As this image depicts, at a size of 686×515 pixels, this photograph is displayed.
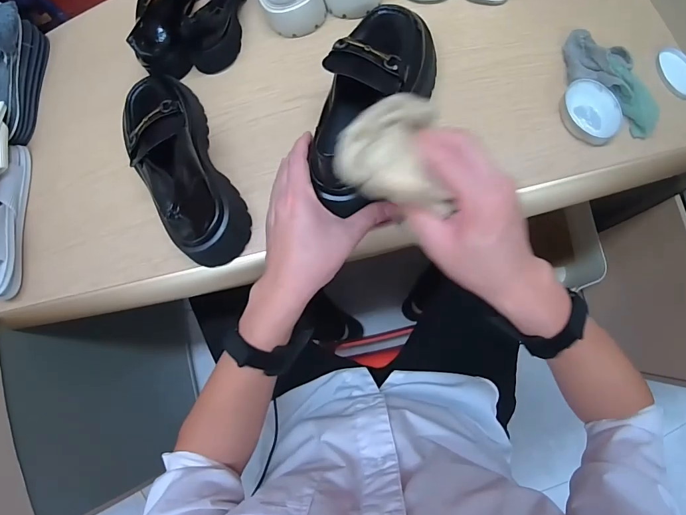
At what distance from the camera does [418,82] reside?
41.4 centimetres

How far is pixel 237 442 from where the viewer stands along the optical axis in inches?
15.23

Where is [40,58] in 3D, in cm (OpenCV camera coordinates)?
(-55.5, -35.5, 53.0)

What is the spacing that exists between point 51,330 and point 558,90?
80.7 cm

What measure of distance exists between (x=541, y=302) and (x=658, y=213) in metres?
0.707

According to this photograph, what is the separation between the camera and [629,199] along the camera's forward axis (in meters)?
0.754

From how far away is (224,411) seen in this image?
0.376 metres

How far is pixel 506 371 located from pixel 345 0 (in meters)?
0.573

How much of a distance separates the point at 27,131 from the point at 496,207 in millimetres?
711

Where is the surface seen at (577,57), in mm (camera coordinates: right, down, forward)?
(311, -253, 424)

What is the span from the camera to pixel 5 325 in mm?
492

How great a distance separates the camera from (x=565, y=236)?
3.489 ft

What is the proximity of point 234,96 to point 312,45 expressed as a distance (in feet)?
0.407

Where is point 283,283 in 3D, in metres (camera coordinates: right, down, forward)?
(-0.054, 0.024, 0.373)

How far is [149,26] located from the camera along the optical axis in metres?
0.431

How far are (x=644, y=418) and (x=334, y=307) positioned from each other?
84.8cm

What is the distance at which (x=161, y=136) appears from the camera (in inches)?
15.54

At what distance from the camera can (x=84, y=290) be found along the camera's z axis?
0.487 m
